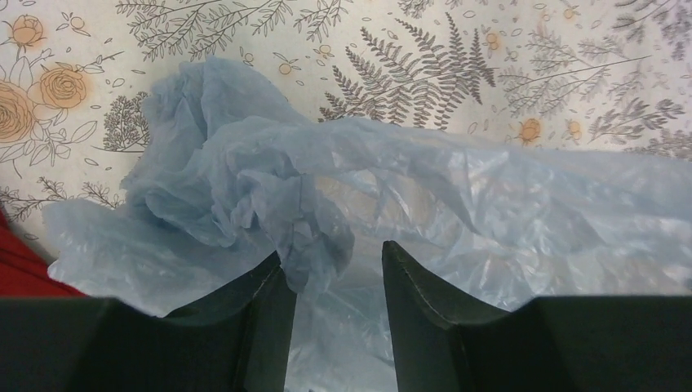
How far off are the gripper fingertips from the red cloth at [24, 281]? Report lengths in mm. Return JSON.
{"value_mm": 205}
